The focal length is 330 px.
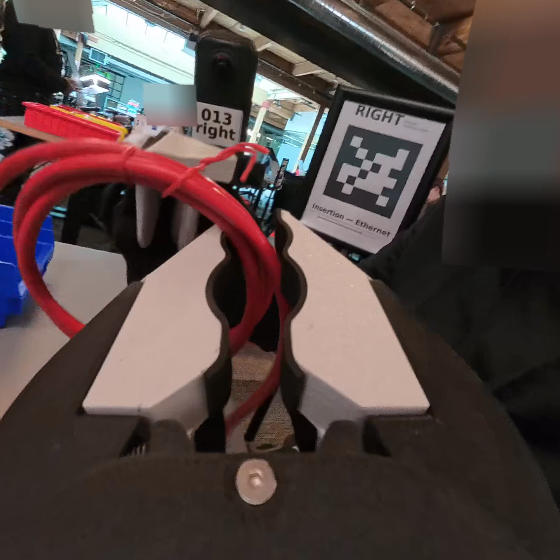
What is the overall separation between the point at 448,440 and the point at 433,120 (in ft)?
2.25

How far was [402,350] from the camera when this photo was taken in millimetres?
78

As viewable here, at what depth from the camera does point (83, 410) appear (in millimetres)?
63

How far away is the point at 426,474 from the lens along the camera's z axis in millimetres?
58

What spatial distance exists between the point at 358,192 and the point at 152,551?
0.70 meters

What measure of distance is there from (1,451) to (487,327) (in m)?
0.38

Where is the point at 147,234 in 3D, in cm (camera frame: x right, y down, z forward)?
(-7.1, -2.5, 17.2)

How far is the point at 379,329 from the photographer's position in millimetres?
82

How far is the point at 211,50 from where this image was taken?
0.718ft

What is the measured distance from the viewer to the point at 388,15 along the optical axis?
3.96 m

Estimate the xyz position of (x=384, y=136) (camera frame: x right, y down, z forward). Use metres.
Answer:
(0.205, -0.287, 0.647)

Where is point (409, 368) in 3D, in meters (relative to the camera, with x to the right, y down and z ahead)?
(0.027, 0.018, 0.074)

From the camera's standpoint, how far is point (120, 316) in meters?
0.08

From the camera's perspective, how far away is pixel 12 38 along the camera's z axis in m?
1.77

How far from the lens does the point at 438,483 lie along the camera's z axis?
5.4cm
